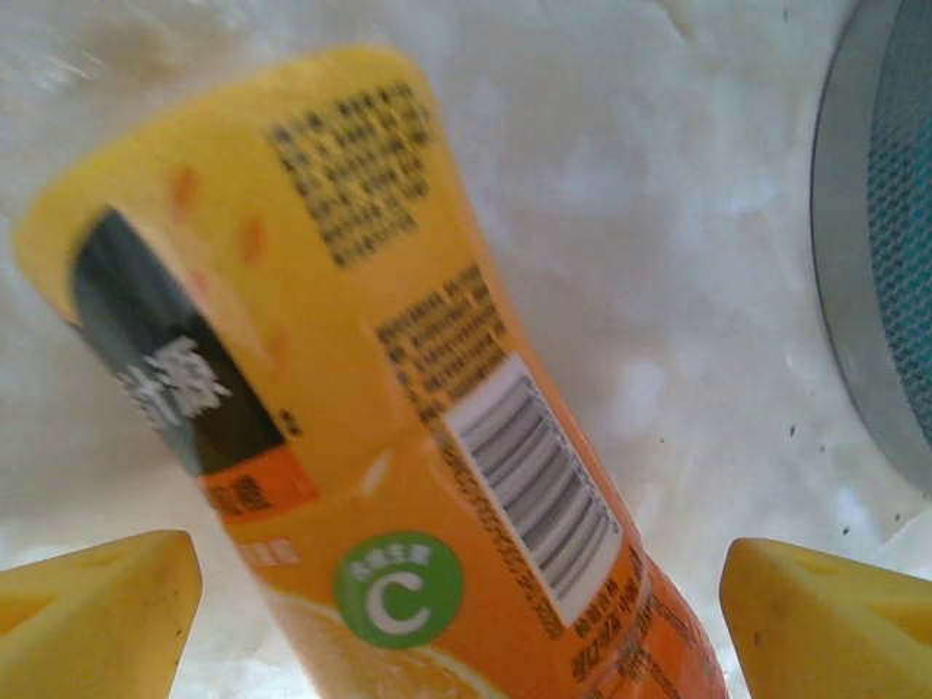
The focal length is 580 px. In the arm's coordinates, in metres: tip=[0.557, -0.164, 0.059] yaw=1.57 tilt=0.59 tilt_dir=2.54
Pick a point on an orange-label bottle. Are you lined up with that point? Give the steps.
Orange-label bottle: pixel (364, 363)
Where the gripper would land: (461, 563)
Gap right in the picture: about -0.020 m
Gap up in the picture: about 0.033 m
Picture right, in the arm's axes = (cos(yaw), sin(yaw)) = (cos(1.57), sin(1.57)) = (0.001, 1.000)
Picture up, in the arm's axes = (-sin(yaw), cos(yaw)) = (-1.000, 0.001)
Move = gap right * picture right + gap up * picture up = -0.020 * (0.001, 1.000) + 0.033 * (-1.000, 0.001) = (-0.033, -0.020) m
Goal = tip + move = (0.557, -0.164) + (-0.033, -0.020) = (0.524, -0.184) m
Length of the move = sqrt((-0.033)^2 + (-0.020)^2) = 0.039 m
Lined up (within 0.02 m)? 0.039 >= 0.02, so no
